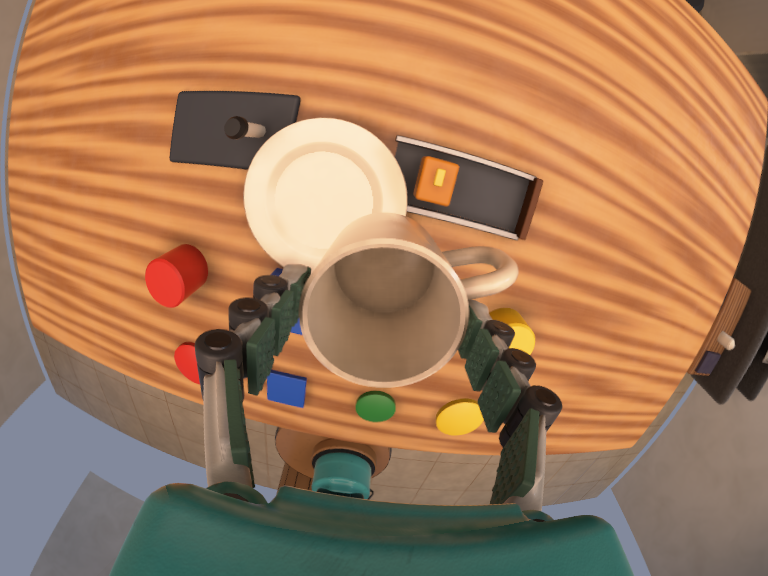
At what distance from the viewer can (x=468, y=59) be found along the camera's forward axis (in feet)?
0.98

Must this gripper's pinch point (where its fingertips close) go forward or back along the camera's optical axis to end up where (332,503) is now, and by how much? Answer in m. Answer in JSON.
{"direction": "back", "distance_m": 0.108}

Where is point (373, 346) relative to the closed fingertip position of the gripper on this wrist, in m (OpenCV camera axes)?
(-0.007, 0.022, 0.039)

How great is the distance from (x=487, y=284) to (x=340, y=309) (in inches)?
3.79

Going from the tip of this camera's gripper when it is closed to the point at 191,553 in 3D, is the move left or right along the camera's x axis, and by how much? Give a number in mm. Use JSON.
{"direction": "left", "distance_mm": 24}

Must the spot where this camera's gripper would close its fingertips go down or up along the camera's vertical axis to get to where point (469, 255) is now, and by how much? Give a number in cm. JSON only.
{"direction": "up", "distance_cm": 3.3}

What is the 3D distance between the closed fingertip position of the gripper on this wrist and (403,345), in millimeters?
45

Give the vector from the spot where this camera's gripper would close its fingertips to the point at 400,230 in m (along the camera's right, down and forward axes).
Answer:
(0.008, -0.040, -0.001)

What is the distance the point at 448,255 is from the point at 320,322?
8.8cm

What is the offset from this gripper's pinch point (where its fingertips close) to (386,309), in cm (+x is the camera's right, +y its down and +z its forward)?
(0.2, 0.2, 7.7)

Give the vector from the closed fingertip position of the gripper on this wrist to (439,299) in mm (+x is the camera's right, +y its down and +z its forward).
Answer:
(33, -6, 40)

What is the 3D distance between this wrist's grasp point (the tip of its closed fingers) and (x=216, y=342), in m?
0.08

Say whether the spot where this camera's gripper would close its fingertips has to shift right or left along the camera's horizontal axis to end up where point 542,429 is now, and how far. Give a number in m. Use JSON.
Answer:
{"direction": "right", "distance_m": 0.047}

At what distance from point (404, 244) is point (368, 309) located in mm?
104

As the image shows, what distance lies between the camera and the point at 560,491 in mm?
2305

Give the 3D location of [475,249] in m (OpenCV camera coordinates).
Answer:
(0.056, -0.024, 0.188)

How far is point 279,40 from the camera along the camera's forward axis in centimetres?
28.6

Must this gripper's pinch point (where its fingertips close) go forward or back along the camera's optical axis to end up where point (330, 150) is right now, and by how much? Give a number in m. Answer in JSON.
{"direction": "forward", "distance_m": 0.180}

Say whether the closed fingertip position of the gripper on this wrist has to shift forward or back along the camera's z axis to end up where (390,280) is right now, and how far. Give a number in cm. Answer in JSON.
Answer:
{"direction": "forward", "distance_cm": 6.8}

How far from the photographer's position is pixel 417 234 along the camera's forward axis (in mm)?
154
